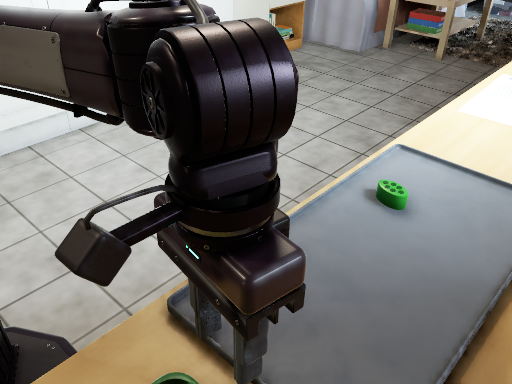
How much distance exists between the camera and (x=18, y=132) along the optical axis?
232.3cm

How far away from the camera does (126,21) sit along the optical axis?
0.265 metres

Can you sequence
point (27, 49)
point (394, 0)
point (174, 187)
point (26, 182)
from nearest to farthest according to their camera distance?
point (174, 187) < point (27, 49) < point (26, 182) < point (394, 0)

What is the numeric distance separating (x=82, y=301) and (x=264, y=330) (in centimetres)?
135.4

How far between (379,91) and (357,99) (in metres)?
0.229

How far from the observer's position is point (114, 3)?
2.373 m

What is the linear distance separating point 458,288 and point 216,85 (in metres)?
0.409

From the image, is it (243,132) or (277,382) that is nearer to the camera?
(243,132)

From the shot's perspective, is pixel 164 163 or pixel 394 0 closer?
pixel 164 163

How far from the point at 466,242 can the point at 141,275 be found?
4.136 ft

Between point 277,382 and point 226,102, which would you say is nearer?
point 226,102

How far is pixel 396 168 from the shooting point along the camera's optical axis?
71.5 cm

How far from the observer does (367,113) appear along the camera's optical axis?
280.3 centimetres

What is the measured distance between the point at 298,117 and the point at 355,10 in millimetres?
1492

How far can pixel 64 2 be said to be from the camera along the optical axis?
7.171 ft

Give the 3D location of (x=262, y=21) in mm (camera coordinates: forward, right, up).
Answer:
(234, 3, 87)

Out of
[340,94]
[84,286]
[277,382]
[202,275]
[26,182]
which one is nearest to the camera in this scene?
[202,275]

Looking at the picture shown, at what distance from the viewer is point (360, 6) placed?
11.969 feet

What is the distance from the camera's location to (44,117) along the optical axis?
2.393m

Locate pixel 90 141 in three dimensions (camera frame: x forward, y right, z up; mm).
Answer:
(2442, -880, 269)

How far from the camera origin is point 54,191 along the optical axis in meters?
2.043

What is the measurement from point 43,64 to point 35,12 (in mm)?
41

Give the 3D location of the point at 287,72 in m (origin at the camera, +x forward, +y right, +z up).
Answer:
(0.225, 0.015, 0.059)
